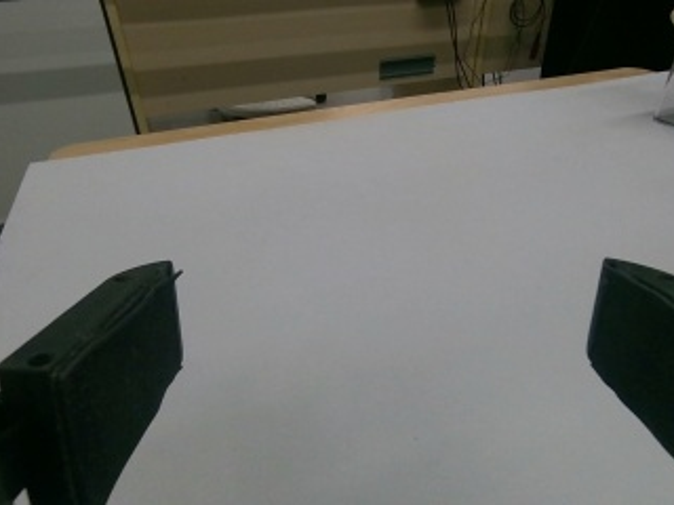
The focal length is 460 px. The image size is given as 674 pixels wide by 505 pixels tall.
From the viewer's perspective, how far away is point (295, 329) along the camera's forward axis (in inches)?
8.64

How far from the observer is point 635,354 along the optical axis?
87 mm

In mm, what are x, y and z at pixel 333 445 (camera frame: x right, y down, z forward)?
(-1, 72, 170)

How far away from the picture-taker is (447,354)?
20.4cm

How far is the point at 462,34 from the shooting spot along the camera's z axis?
1.58 m

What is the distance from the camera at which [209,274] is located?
0.26 meters

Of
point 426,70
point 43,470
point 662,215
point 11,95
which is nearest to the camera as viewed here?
point 43,470

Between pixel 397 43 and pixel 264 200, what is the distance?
1.39m

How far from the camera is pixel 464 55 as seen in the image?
1.63 metres

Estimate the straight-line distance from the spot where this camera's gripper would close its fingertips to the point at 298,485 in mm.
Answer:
88

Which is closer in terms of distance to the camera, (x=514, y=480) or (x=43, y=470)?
(x=43, y=470)

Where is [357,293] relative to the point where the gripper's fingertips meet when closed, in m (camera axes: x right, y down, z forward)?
(0.001, 0.014, 0.127)

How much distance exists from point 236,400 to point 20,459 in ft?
0.42

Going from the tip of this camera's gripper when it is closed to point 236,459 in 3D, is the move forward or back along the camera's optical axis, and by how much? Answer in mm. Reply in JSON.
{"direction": "forward", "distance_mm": 52}

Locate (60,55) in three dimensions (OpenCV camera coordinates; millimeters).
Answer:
(-726, -517, 1187)

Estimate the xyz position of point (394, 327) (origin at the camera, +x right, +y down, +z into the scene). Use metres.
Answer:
(0.028, 0.036, 0.220)

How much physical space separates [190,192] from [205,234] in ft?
0.21

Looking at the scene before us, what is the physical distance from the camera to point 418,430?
0.17 metres

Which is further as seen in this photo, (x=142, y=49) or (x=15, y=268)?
(x=142, y=49)

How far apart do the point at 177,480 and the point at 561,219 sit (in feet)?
0.86

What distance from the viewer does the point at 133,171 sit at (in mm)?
367

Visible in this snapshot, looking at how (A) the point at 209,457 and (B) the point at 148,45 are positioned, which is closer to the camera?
(A) the point at 209,457

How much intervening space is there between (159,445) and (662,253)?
281mm

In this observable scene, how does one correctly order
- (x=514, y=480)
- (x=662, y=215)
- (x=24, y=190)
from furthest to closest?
(x=24, y=190), (x=662, y=215), (x=514, y=480)

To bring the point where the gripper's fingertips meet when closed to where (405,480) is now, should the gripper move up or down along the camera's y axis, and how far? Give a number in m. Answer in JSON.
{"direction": "down", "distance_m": 0.072}

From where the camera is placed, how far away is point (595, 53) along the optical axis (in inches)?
54.76
